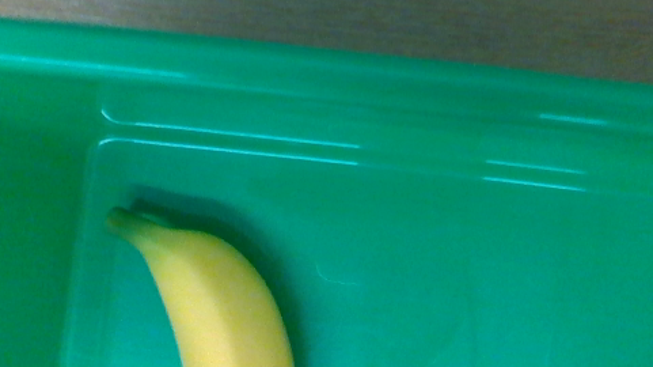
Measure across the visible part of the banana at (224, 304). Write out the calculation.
Actual size ≈ 3.6 cm
Edge pixels: (173, 327), (268, 286)
Size in the image = √((268 - 173)² + (327 - 286)²) = 103 px
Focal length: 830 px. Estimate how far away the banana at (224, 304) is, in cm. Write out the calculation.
Depth = focal length · actual size / size in the image = 830 · 3.6 / 103 = 29.0 cm
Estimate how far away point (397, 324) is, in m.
0.32
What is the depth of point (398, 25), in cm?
32.3
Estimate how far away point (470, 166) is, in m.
0.32
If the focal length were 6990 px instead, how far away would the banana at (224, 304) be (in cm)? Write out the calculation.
Depth = focal length · actual size / size in the image = 6990 · 3.6 / 103 = 244.3 cm
